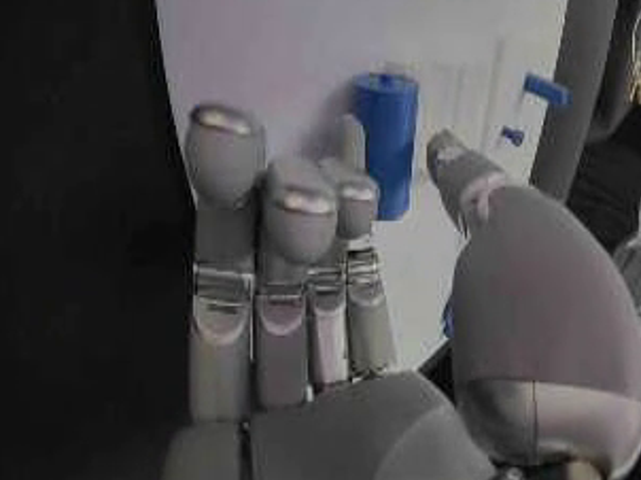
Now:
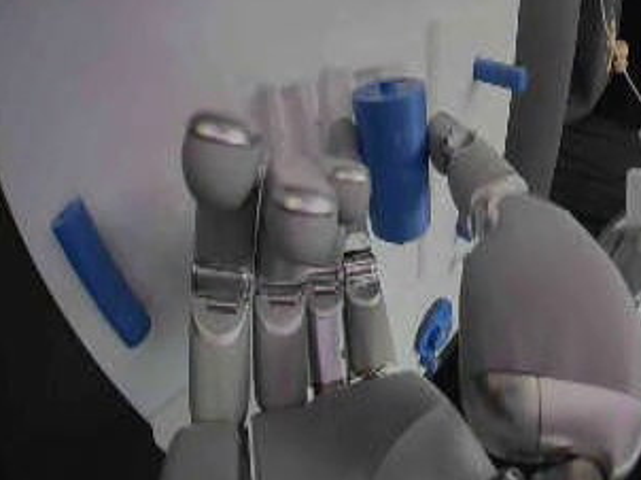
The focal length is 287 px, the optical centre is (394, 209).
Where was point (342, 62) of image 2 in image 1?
[435, 59]
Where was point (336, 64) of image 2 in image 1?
[431, 60]
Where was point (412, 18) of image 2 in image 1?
[486, 33]
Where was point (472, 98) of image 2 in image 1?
[520, 108]
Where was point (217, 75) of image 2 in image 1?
[351, 47]
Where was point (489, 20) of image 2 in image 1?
[538, 42]
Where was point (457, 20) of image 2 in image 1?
[515, 39]
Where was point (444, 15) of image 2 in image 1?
[507, 34]
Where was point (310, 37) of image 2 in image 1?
[418, 34]
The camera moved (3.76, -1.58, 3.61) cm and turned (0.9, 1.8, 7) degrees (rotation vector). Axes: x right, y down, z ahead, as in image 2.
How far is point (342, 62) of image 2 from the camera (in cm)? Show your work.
In image 1: (435, 59)
Lens distortion: too large to triangulate
Estimated depth: about 13.7 cm
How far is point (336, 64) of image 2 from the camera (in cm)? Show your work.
In image 1: (431, 60)
Lens distortion: too large to triangulate
Estimated depth: about 13.4 cm
